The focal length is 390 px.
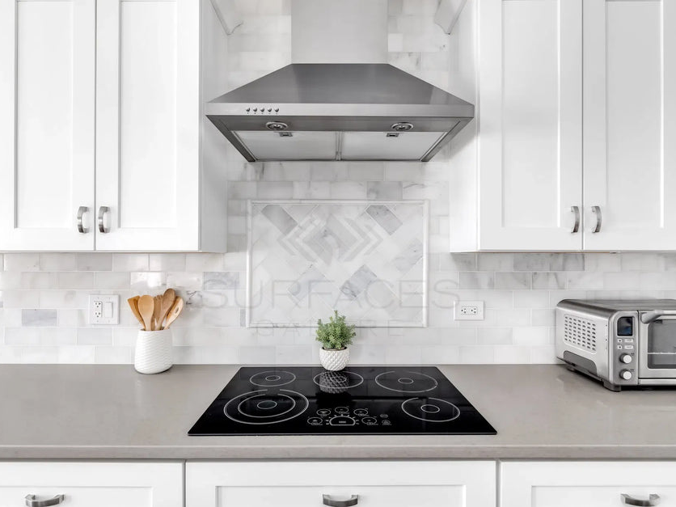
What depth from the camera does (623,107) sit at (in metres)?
1.41

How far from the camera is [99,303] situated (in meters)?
1.69

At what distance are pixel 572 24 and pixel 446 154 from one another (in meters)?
0.61

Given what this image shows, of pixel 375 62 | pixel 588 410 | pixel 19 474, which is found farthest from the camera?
pixel 375 62

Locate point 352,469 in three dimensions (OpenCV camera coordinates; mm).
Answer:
(39, 571, 1025)

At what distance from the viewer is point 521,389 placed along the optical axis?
1.43 m

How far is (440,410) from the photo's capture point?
48.2 inches

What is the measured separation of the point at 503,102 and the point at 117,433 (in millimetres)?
1611

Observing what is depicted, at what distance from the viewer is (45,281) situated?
168cm

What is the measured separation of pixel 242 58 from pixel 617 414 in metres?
1.94

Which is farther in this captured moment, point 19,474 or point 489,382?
point 489,382

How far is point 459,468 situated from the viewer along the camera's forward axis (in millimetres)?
1032

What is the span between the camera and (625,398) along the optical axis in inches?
53.3

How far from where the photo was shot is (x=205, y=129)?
1428mm

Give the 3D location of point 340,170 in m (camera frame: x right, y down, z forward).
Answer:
(0.01, -0.37, 1.72)

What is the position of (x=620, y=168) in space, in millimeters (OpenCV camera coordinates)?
(1008, -304, 1403)

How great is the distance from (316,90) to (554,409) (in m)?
1.27

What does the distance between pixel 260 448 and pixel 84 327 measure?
1.17 meters

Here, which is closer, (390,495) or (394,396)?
(390,495)

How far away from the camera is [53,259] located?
5.52ft

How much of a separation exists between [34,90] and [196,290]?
3.08 ft

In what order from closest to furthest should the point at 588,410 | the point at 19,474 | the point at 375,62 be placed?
the point at 19,474
the point at 588,410
the point at 375,62
